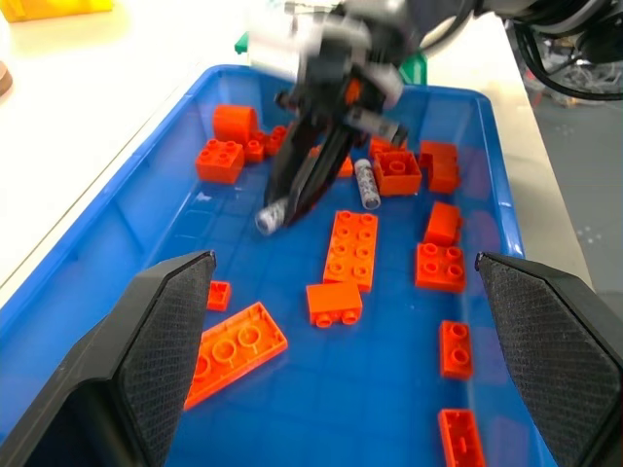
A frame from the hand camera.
Q1. What's the minimum gripper opening that fits around the cylinder near (269, 219)? Measure in millimeters.
A1. Roughly 21 mm

Q2. So how far away from us is the blue bin in this picture? Measure in millimeters.
A2. Roughly 202 mm

